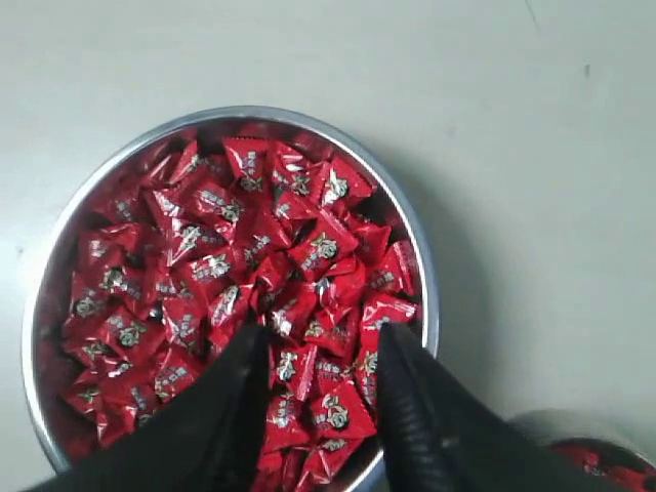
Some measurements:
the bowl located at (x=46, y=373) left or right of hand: left
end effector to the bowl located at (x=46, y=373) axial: 0.138 metres
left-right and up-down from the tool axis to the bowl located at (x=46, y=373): 0.154 metres to the left, 0.105 metres down
